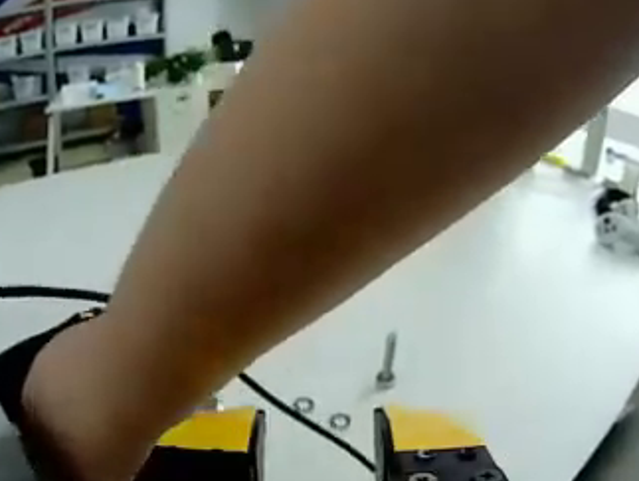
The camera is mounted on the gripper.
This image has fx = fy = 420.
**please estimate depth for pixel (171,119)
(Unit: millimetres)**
2776 mm

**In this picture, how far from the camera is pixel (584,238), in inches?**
26.7 in

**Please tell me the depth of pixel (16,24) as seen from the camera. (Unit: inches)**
141.4 in

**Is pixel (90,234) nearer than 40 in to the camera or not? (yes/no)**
yes

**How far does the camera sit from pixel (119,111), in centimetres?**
388.0 cm

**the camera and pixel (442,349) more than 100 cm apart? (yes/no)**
no

